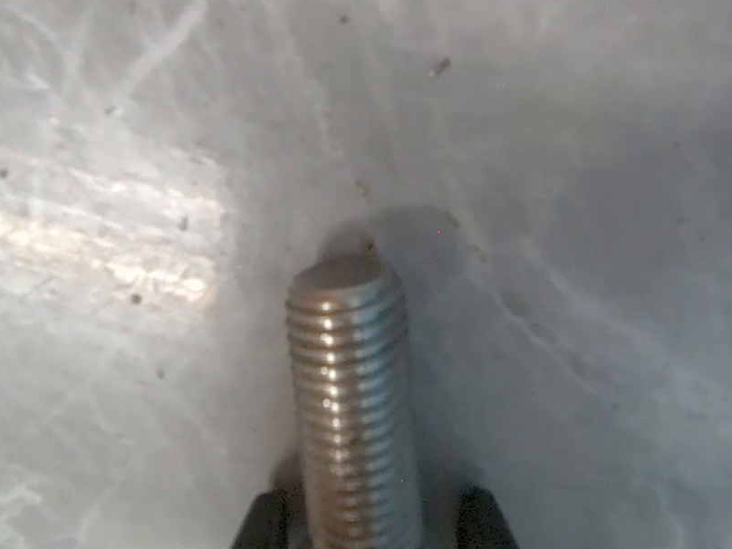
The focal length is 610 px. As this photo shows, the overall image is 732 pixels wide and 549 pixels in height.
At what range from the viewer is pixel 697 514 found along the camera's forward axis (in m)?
0.102

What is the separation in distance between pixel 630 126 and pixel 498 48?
2.0cm

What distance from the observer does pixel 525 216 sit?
83 mm

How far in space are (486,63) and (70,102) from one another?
0.179 feet

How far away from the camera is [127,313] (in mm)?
91

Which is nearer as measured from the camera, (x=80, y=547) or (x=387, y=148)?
(x=387, y=148)

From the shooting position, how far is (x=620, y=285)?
86 millimetres

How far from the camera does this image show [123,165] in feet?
0.268

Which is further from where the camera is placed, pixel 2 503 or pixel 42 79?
pixel 2 503

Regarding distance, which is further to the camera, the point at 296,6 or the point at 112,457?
the point at 112,457

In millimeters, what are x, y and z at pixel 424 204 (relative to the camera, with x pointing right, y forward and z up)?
(8, 82, 10)

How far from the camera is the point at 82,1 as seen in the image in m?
0.073

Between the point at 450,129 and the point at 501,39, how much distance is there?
1.2cm

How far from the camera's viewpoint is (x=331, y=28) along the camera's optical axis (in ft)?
0.240

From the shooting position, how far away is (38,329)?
3.63 inches

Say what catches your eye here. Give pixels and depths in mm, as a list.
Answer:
- silver screw [351,402]: 78 mm

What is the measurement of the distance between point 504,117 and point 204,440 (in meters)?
0.064

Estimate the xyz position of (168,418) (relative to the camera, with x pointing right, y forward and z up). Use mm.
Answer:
(-30, 98, -20)
